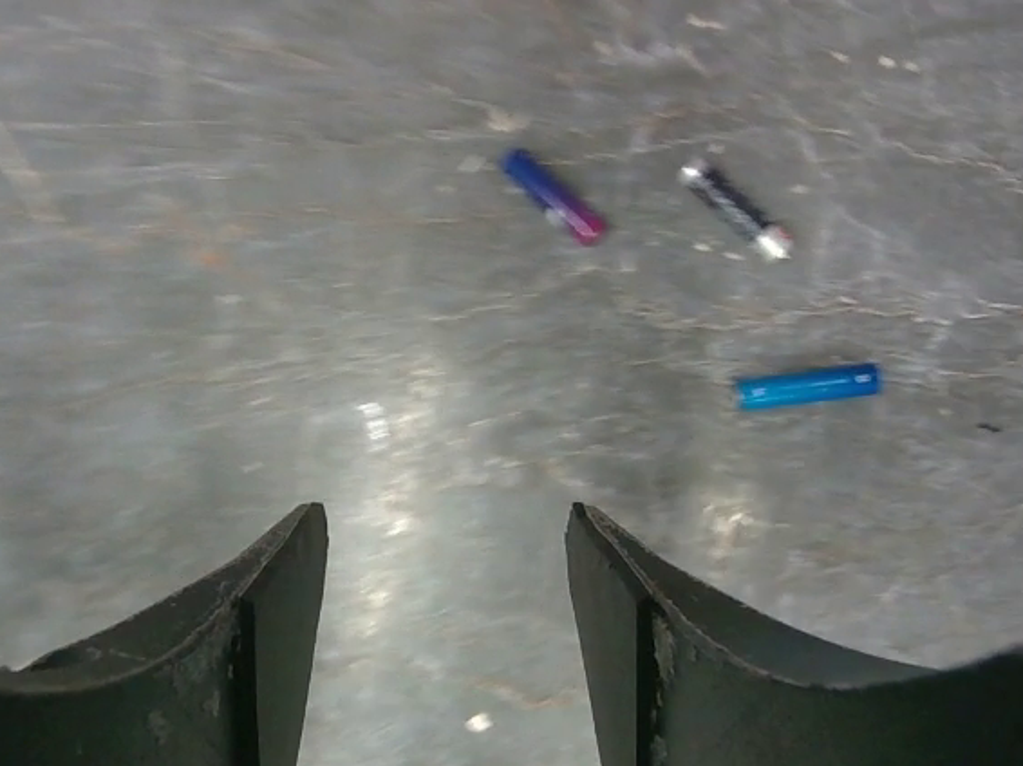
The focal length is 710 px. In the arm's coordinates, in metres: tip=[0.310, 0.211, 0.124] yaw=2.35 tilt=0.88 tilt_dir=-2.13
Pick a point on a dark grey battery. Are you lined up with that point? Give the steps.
Dark grey battery: at (700, 176)
Spot straight below the gripper: (529, 472)
Gap right in the picture ≈ 0.059 m
Gap up in the picture ≈ 0.099 m
Picture right, in the arm's axes = (cos(yaw), sin(yaw)) = (cos(2.35), sin(2.35)) = (-0.703, 0.711)
Picture up, in the arm's axes = (-sin(yaw), cos(yaw)) = (-0.711, -0.703)
Move = gap right * picture right + gap up * picture up = 0.059 * (-0.703, 0.711) + 0.099 * (-0.711, -0.703) = (-0.112, -0.028) m
Target = tip + move = (0.310, 0.211) + (-0.112, -0.028) = (0.198, 0.183) m
Distance to move = sqrt((-0.112)^2 + (-0.028)^2) = 0.115 m
Lined up (within 0.02 m)? 0.115 >= 0.02, so no
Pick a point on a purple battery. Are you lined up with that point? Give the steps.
Purple battery: at (563, 208)
Spot straight below the gripper: (529, 472)
Gap right in the picture ≈ 0.014 m
Gap up in the picture ≈ 0.093 m
Picture right, in the arm's axes = (cos(yaw), sin(yaw)) = (cos(2.35), sin(2.35)) = (-0.703, 0.711)
Picture up, in the arm's axes = (-sin(yaw), cos(yaw)) = (-0.711, -0.703)
Move = gap right * picture right + gap up * picture up = 0.014 * (-0.703, 0.711) + 0.093 * (-0.711, -0.703) = (-0.076, -0.055) m
Target = tip + move = (0.310, 0.211) + (-0.076, -0.055) = (0.234, 0.156) m
Distance to move = sqrt((-0.076)^2 + (-0.055)^2) = 0.094 m
Lined up (within 0.02 m)? 0.094 >= 0.02, so no
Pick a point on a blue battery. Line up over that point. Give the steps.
Blue battery: at (857, 380)
Spot straight below the gripper: (529, 472)
Gap right in the picture ≈ 0.107 m
Gap up in the picture ≈ 0.031 m
Picture right, in the arm's axes = (cos(yaw), sin(yaw)) = (cos(2.35), sin(2.35)) = (-0.703, 0.711)
Picture up, in the arm's axes = (-sin(yaw), cos(yaw)) = (-0.711, -0.703)
Move = gap right * picture right + gap up * picture up = 0.107 * (-0.703, 0.711) + 0.031 * (-0.711, -0.703) = (-0.097, 0.054) m
Target = tip + move = (0.310, 0.211) + (-0.097, 0.054) = (0.213, 0.265) m
Distance to move = sqrt((-0.097)^2 + 0.054^2) = 0.111 m
Lined up before moving (within 0.02 m)? 0.111 >= 0.02, so no
